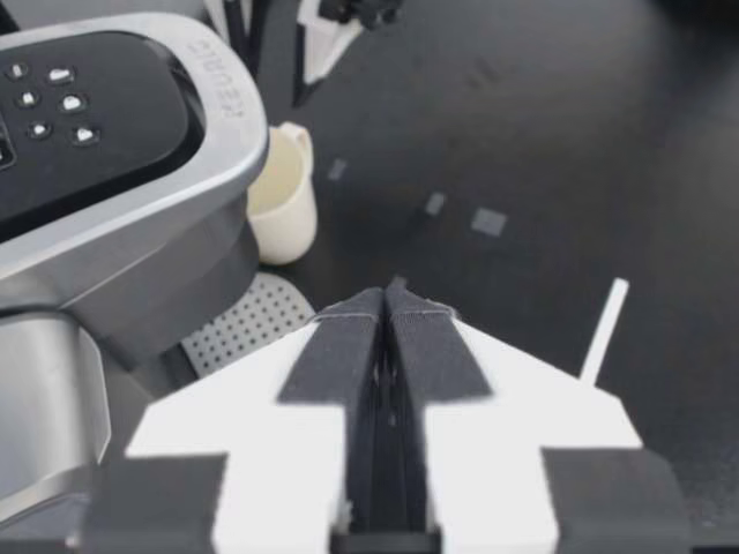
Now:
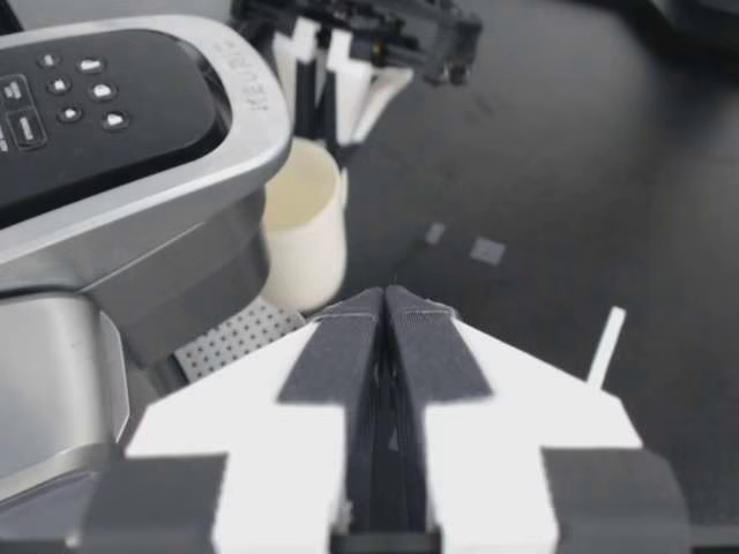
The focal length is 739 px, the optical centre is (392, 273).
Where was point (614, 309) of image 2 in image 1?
[617, 281]
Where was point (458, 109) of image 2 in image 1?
[459, 73]
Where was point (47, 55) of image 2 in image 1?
[16, 65]
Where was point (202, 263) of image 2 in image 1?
[185, 270]
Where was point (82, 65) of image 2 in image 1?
[51, 75]
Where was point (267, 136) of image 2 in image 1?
[244, 143]
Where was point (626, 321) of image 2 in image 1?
[628, 294]
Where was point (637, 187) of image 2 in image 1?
[643, 152]
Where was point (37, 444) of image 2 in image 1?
[20, 471]
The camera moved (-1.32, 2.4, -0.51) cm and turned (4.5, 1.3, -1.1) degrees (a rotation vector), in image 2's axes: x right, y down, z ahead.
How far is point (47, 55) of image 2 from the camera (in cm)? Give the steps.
Same point in image 1: (16, 65)
Lens distortion: small
With the camera's turn undone = (16, 65) rotated by (-4.5, -1.3, 1.1) degrees = (6, 117)
Disparity in y = 117 - 55 = 62 px
Pixels from centre = 117 - 273 = -156 px
Depth = (focal length × move down - pixels from centre × move ahead) / disparity = (739 × 2.4 - (-156) × (-0.51)) / 62 = (1773.6 - 79.56) / 62 = 1694.04 / 62 = 27.3 cm
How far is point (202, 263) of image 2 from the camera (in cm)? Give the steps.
Same point in image 1: (185, 270)
Lens distortion: small
With the camera's turn undone = (185, 270) rotated by (-4.5, -1.3, 1.1) degrees = (166, 324)
Disparity in y = 324 - 263 = 61 px
Pixels from centre = 324 - 273 = 51 px
Depth = (focal length × move down - pixels from centre × move ahead) / disparity = (739 × 2.4 - 51 × (-0.51)) / 61 = (1773.6 - (-26.01)) / 61 = 1799.61 / 61 = 29.5 cm
